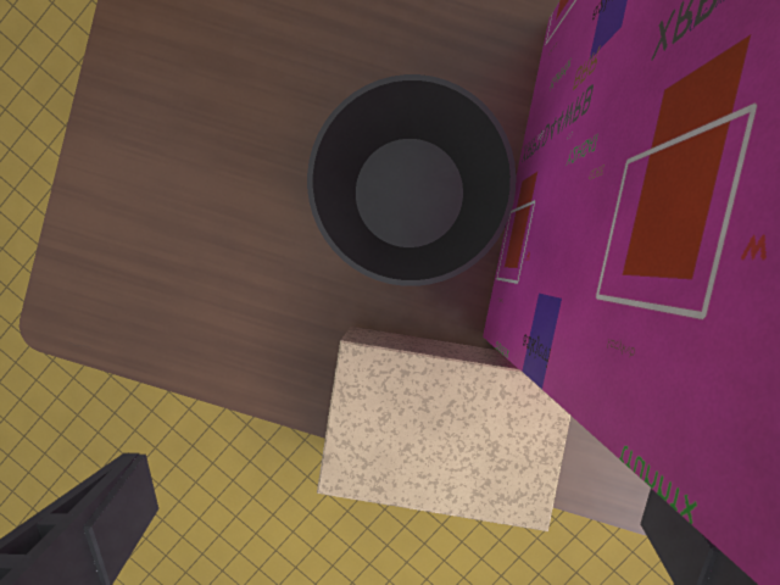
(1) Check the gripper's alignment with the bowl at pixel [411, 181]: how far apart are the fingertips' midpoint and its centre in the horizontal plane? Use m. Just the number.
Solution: 0.082
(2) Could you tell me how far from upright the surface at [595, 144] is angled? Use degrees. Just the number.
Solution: 0
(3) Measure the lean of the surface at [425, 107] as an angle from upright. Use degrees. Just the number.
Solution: 25
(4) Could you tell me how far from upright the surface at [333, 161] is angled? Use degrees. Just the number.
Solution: 24
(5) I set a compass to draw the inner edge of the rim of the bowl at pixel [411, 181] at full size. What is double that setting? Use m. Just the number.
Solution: 0.080
